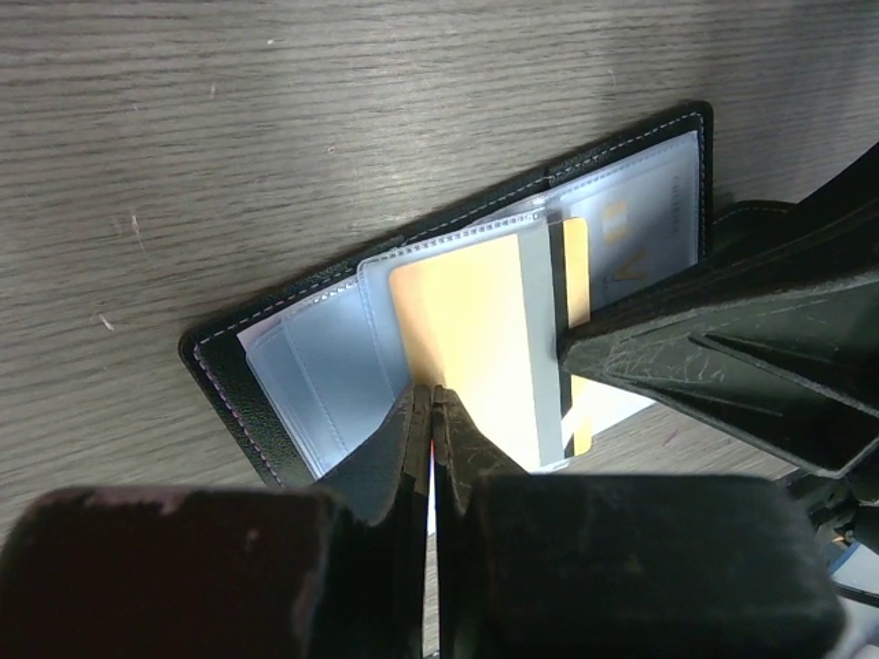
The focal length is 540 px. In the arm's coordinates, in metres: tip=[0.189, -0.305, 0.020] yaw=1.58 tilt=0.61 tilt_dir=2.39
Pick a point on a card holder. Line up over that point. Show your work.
Card holder: at (214, 356)
Spot straight below the gripper: (415, 383)
Gap right in the image ≈ -0.052 m
Gap up in the image ≈ 0.022 m
Image right, in the arm's axes = (cos(yaw), sin(yaw)) = (cos(1.58), sin(1.58)) = (-0.009, 1.000)
Image up, in the arm's axes = (-sin(yaw), cos(yaw)) = (-1.000, -0.009)
Move = gap right × image right + gap up × image up = -0.052 × (-0.009, 1.000) + 0.022 × (-1.000, -0.009) = (-0.022, -0.052) m
Goal = tip + move = (0.189, -0.305) + (-0.022, -0.052) = (0.167, -0.357) m
Distance to move = √((-0.022)² + (-0.052)²) = 0.056 m
Lined up to begin with (within 0.02 m)? 0.056 ≥ 0.02, so no
